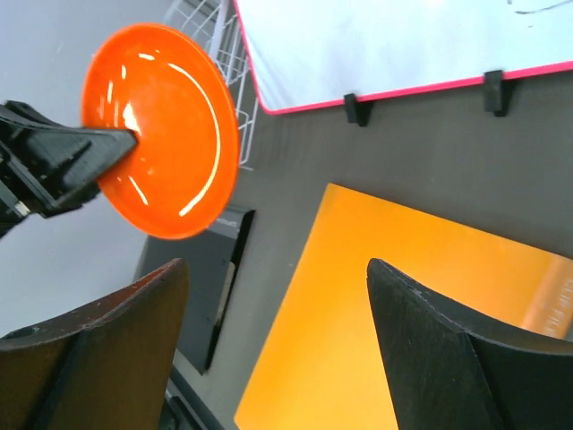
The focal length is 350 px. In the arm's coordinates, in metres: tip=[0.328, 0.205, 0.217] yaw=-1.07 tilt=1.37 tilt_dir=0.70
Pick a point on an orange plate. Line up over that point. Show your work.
Orange plate: pixel (154, 84)
Going straight down, the gripper lands at: (452, 315)
Gap right in the image ~ -0.098 m
Gap up in the image ~ 0.147 m
Image right, in the arm's axes = (cos(yaw), sin(yaw)) = (cos(-1.07), sin(-1.07)) = (0.480, -0.877)
Image up, in the arm's axes = (-sin(yaw), cos(yaw)) = (0.877, 0.480)
Move = gap right * image right + gap up * image up = -0.098 * (0.480, -0.877) + 0.147 * (0.877, 0.480) = (0.082, 0.157) m
New position = tip + move = (0.328, 0.205) + (0.082, 0.157) = (0.410, 0.362) m
Length of the move = sqrt(0.082**2 + 0.157**2) = 0.177 m
Lined up to begin with (within 0.02 m)? 0.177 >= 0.02, so no
